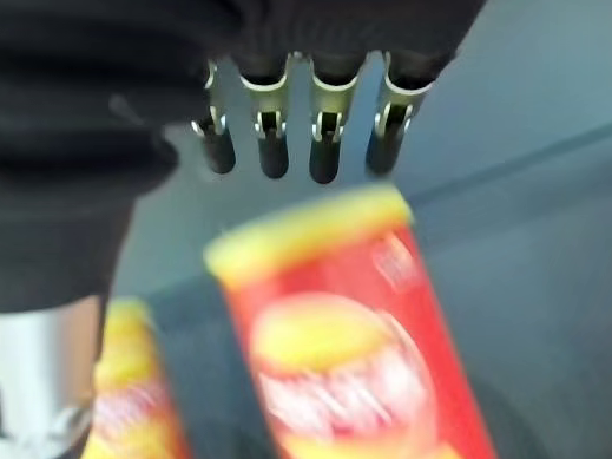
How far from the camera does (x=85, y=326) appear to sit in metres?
0.103

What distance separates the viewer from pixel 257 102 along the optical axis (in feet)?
0.528

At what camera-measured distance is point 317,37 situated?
0.071m

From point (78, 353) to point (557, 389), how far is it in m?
0.295

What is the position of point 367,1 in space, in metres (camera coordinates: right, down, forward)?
(0.010, -0.039, 0.065)

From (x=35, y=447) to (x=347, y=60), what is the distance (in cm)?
15.0

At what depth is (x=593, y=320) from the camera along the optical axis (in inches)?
10.10

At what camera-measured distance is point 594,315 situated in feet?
0.842

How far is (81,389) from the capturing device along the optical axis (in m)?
0.112

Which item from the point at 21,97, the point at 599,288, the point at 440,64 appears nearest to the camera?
the point at 21,97

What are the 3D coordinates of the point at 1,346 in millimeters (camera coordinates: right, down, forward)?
(-77, 30, 92)

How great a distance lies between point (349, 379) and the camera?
0.148m

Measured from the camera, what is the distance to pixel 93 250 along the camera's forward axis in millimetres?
80

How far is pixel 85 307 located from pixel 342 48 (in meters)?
0.090

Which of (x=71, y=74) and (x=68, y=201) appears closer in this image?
(x=71, y=74)

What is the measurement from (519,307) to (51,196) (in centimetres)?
29.9

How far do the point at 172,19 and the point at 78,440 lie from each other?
5.23 inches

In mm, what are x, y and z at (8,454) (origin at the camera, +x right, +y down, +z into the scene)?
(-90, 69, 109)

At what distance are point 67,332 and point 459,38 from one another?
0.384ft

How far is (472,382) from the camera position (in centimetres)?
28.4

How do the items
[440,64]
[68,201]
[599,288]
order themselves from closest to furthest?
[68,201]
[440,64]
[599,288]

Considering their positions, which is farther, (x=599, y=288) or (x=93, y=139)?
(x=599, y=288)

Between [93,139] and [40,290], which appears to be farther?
[40,290]
